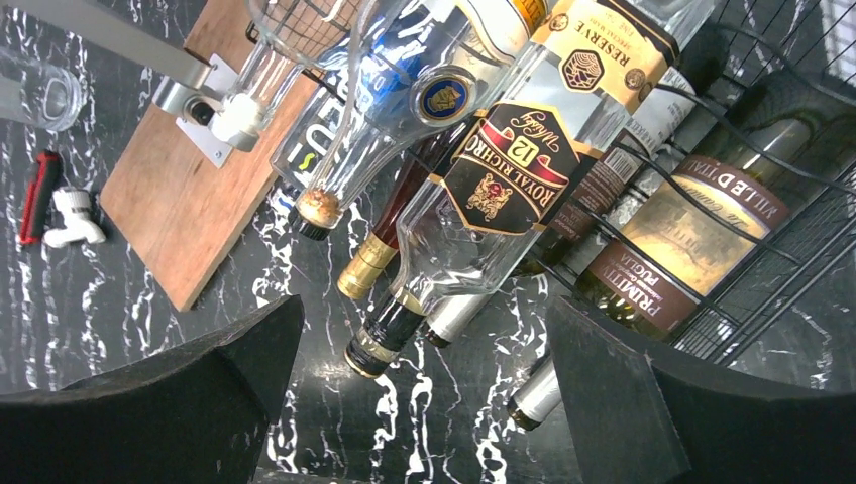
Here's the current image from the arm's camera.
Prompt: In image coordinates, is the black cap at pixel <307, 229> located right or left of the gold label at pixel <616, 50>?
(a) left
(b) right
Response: (a)

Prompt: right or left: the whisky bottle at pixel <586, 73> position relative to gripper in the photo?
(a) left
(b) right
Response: (b)

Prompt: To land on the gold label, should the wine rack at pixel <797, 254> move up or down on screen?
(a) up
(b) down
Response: (a)

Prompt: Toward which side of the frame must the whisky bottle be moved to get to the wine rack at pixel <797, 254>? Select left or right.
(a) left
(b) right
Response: (b)

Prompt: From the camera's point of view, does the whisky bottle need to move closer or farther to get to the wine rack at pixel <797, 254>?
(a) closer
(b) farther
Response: (b)

